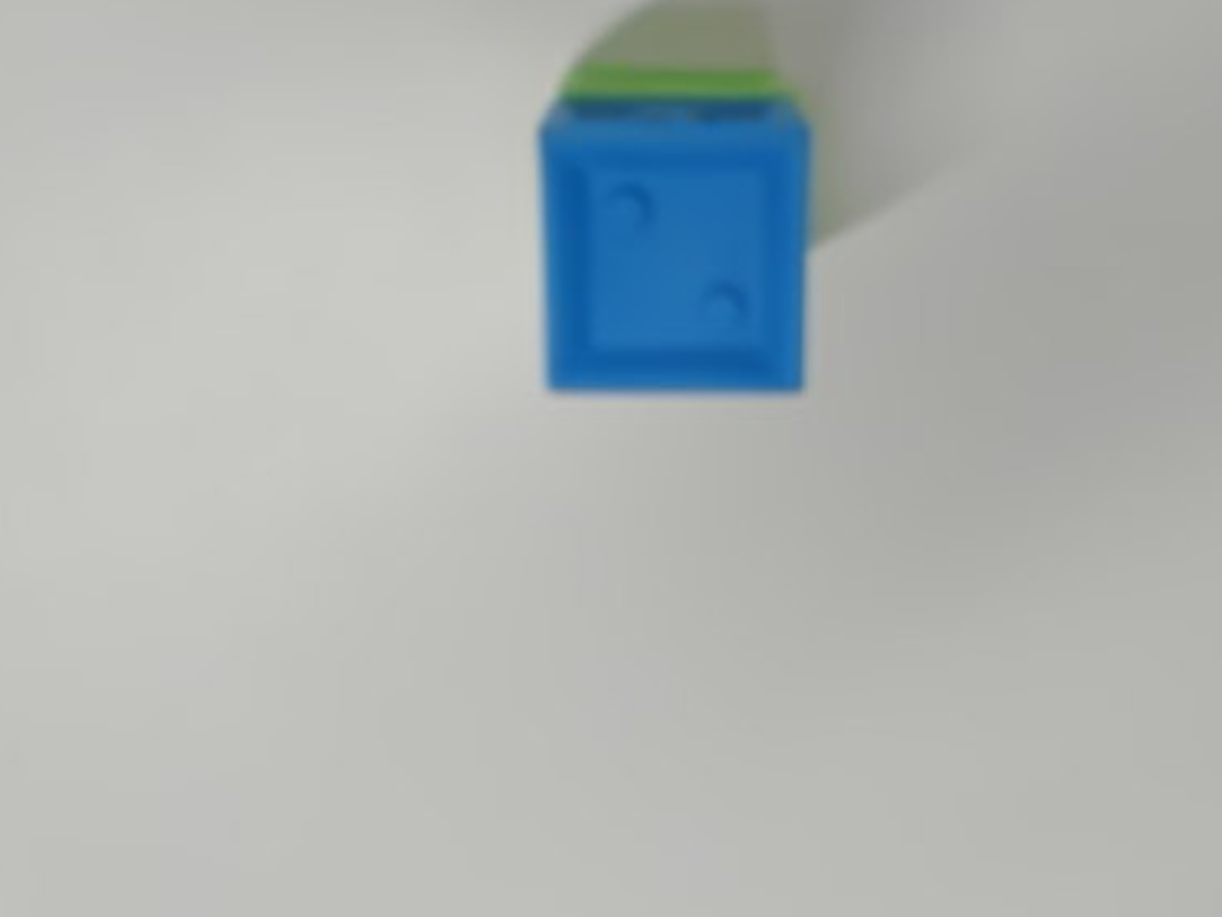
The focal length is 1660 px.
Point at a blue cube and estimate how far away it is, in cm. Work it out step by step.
Location: (675, 195)
Edge pixels: (546, 244), (806, 244)
Span in pixels = 806 - 546 = 260 px
True span ≈ 5.1 cm
Depth = focal length · true span / span in pixels = 1660 · 5.1 / 260 = 32.6 cm
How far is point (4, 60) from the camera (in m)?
0.425
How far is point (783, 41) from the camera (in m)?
0.421
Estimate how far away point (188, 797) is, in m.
0.488
